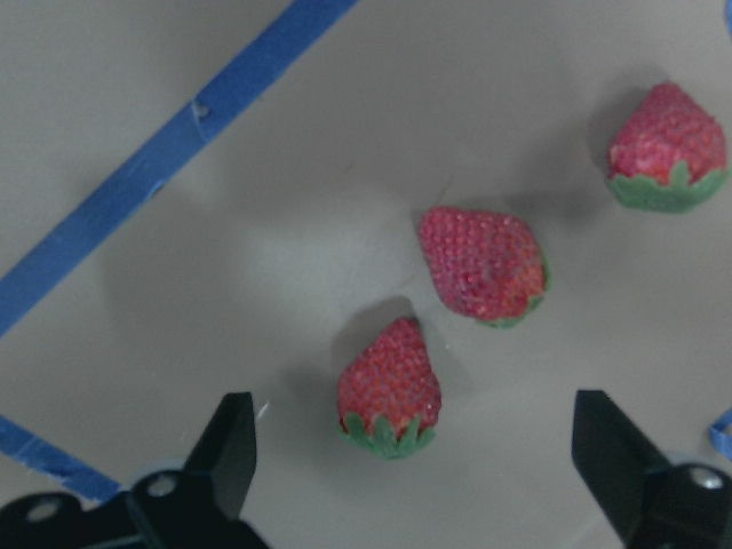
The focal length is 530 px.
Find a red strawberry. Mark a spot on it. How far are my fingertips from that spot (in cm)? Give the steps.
Where the fingertips would meet: at (413, 402), depth ≈ 15.9 cm
Red strawberry: at (484, 257), depth ≈ 13.9 cm
Forward = object depth − fingertip depth = 13.9 − 15.9 = -2.0 cm
Right of the fingertips ≈ 1.7 cm
Down from the fingertips ≈ -4.3 cm
Distance = √(forward² + right² + down²) = √((-2.0)² + 1.7² + (-4.3)²) = 5.0 cm
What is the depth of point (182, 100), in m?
0.12
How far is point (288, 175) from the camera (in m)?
0.14
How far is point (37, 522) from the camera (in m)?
0.09
